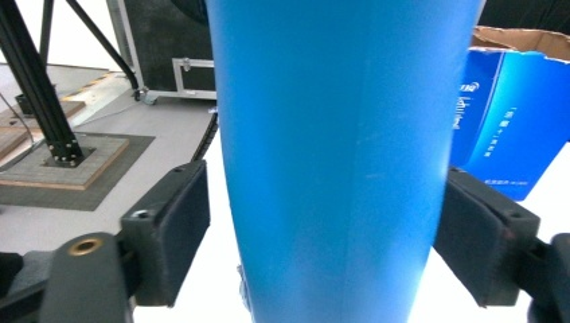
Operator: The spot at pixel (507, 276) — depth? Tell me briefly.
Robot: 2.7 in, roughly.
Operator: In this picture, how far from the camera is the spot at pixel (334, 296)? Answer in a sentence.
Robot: That's 2.6 in.
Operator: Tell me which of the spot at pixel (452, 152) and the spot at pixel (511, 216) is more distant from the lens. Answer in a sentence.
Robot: The spot at pixel (452, 152) is more distant.
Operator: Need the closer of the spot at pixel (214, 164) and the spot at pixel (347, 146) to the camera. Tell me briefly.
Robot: The spot at pixel (347, 146), it seems.
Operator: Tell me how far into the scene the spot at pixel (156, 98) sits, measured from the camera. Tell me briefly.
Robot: Maybe 84.8 in.
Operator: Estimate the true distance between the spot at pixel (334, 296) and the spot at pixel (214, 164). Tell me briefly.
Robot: Looks like 12.6 in.
